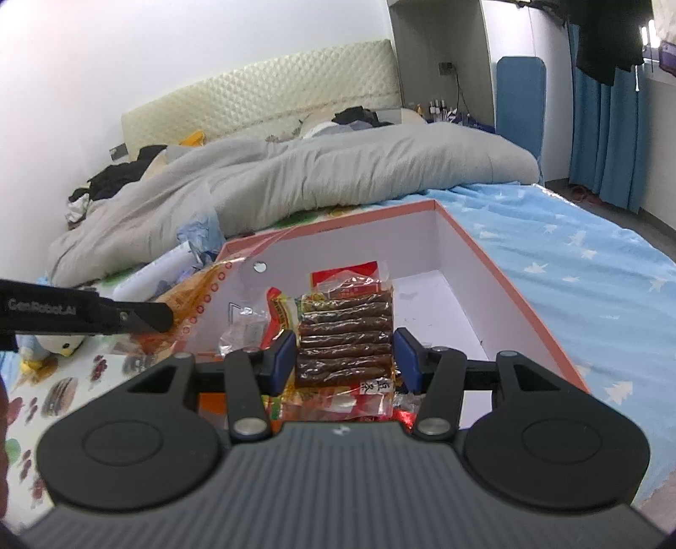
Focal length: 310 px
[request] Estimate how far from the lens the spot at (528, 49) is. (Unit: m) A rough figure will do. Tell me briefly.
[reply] The spot at (528, 49) appears at a camera distance of 1.29m.
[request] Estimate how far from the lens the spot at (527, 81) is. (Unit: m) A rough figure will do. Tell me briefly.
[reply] The spot at (527, 81) appears at a camera distance of 1.15m.
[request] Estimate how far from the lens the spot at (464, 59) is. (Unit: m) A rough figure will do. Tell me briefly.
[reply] The spot at (464, 59) appears at a camera distance of 1.54m.
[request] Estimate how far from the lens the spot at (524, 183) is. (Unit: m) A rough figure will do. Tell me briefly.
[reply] The spot at (524, 183) appears at a camera distance of 0.68m.
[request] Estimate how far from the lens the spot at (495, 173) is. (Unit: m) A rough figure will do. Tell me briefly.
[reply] The spot at (495, 173) appears at a camera distance of 0.68m.
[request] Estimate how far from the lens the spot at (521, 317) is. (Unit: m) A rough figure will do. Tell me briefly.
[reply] The spot at (521, 317) appears at a camera distance of 0.22m.
